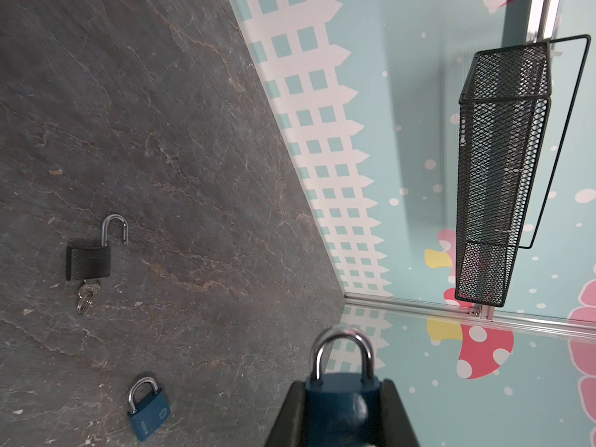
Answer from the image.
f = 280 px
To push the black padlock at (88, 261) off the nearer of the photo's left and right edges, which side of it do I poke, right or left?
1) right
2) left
1
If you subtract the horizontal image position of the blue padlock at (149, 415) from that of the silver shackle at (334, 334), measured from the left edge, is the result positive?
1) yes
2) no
1
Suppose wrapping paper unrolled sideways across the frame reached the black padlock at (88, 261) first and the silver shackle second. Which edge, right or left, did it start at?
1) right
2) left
2
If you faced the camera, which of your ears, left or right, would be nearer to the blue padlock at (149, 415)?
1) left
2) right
2
